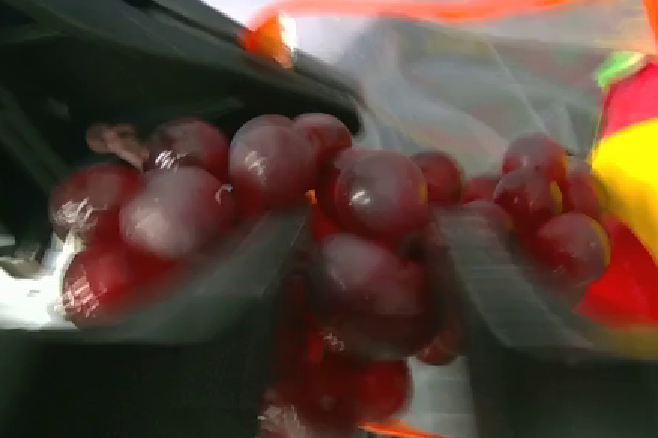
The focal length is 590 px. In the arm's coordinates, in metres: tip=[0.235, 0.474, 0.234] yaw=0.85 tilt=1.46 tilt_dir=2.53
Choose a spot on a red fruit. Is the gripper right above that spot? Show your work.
Red fruit: pixel (86, 203)
Where the gripper would land: (366, 220)
Offset right in the picture ≈ -0.038 m
Offset up in the picture ≈ -0.003 m
Picture right, in the arm's axes = (cos(yaw), sin(yaw)) = (cos(0.85), sin(0.85)) = (0.660, 0.751)
Picture up, in the arm's axes = (-sin(yaw), cos(yaw)) = (-0.751, 0.660)
Move = offset right × picture right + offset up × picture up = -0.038 × (0.660, 0.751) + (-0.003) × (-0.751, 0.660) = (-0.023, -0.031) m
Goal = tip + move = (0.235, 0.474) + (-0.023, -0.031) = (0.212, 0.443) m
Length of the move = √((-0.023)² + (-0.031)²) = 0.039 m
Lined up (within 0.02 m)? 0.039 ≥ 0.02, so no
